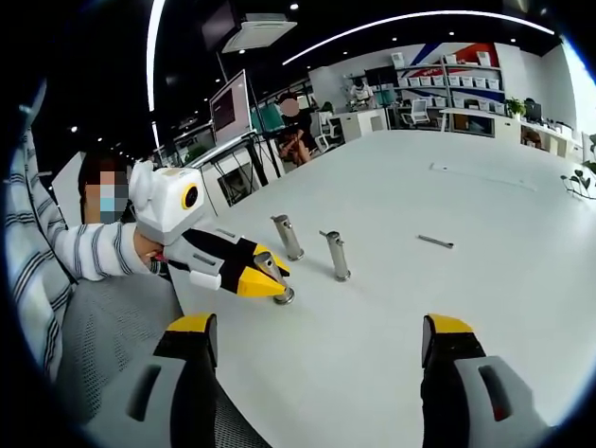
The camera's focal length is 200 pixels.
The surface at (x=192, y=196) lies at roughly 18.2 cm from the camera.
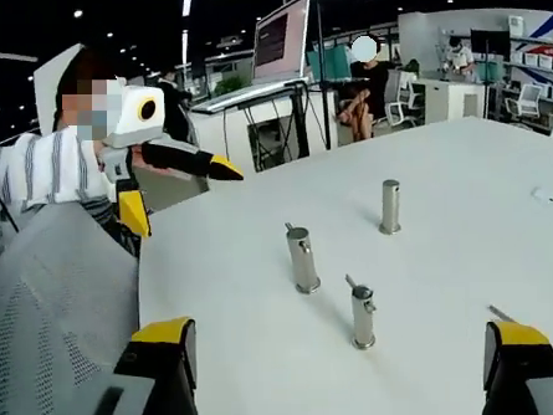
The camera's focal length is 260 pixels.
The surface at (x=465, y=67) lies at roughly 303.1 cm from the camera.
